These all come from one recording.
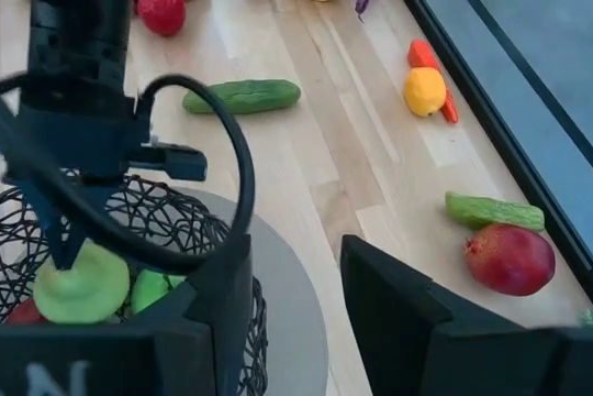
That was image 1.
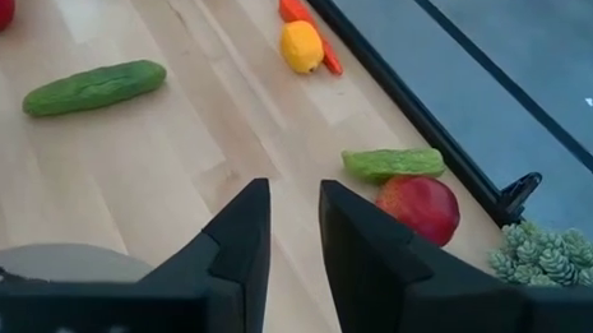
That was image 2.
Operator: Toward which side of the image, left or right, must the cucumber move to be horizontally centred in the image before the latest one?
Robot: left
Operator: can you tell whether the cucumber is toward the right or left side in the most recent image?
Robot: left
